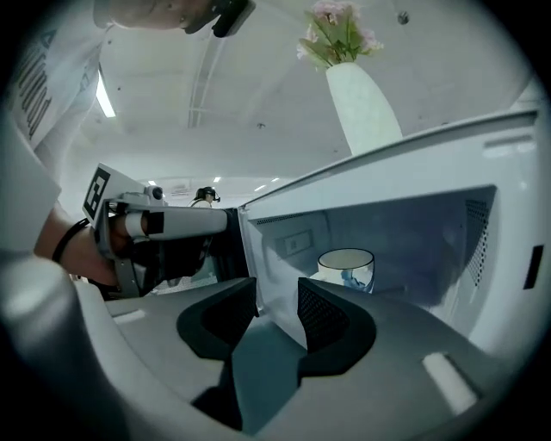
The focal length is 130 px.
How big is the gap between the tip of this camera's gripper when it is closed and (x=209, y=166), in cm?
346.4

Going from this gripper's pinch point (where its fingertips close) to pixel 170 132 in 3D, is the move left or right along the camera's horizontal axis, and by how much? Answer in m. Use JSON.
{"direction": "left", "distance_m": 2.426}

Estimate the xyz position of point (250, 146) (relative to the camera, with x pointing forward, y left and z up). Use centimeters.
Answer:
(334.1, 72.8, 189.0)

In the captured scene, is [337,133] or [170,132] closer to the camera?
[170,132]

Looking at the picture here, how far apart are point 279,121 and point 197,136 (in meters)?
2.112

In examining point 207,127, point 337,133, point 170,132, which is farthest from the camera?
point 337,133

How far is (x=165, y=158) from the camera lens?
7.512ft

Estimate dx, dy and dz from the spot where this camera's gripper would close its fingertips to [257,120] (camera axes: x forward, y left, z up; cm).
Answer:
(277.4, 46.4, 247.1)

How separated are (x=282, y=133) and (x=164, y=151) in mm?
3168

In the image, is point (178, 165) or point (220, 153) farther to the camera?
point (220, 153)

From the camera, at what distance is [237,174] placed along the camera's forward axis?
3.324 m

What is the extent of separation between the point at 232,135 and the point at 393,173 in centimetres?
379.6

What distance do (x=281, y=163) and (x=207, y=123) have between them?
2428 mm

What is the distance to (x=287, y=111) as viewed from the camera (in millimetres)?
2714

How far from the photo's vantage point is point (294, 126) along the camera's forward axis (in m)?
3.247

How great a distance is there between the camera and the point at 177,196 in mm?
6168

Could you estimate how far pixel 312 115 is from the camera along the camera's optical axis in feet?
9.481

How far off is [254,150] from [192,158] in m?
1.661

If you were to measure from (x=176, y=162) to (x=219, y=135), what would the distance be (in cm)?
124.2

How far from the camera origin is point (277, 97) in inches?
89.83

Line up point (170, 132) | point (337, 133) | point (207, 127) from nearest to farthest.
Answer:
point (170, 132) < point (207, 127) < point (337, 133)

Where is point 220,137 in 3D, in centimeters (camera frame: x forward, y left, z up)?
(287.6, 140.8, 196.7)

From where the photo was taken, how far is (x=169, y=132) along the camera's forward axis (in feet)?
7.172

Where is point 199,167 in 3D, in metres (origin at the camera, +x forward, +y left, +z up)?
(2.766, 1.851, 1.138)

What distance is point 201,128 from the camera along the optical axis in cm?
256.8

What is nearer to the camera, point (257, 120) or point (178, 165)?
point (178, 165)
